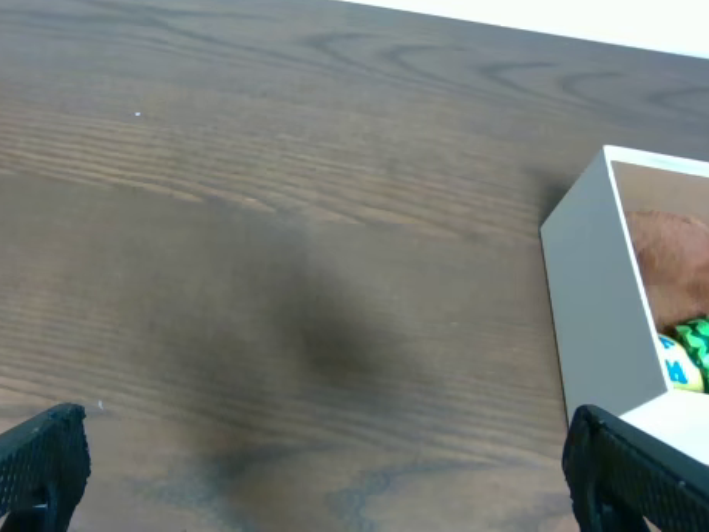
- Tell me whether the jaws would still fall short of the brown plush once pushed 0.5 m along their axis. Reply YES or NO.
= NO.
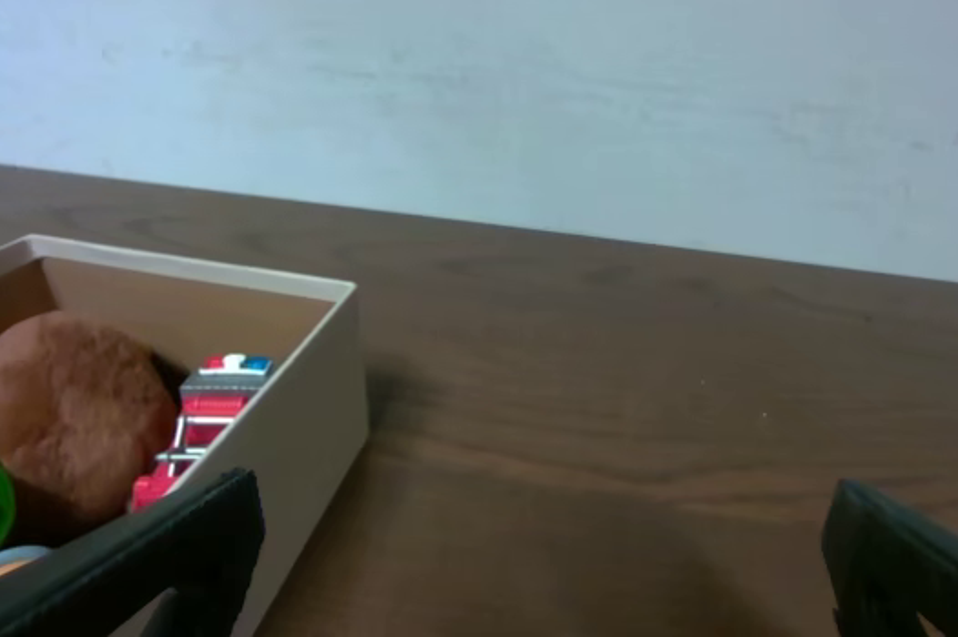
- Tell me whether the jaws would still fall short of the plush once pushed 0.053 m along their axis. Reply YES or NO.
= YES.
